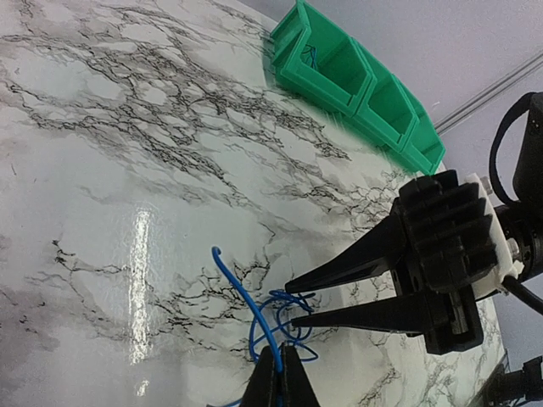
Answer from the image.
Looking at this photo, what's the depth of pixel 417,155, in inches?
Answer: 18.0 in
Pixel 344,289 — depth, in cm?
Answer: 25.0 cm
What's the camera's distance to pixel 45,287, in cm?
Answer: 11.2 cm
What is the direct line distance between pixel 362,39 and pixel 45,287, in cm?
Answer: 69.1 cm
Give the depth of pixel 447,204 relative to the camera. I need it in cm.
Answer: 7.1 cm
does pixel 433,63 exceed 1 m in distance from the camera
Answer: nope
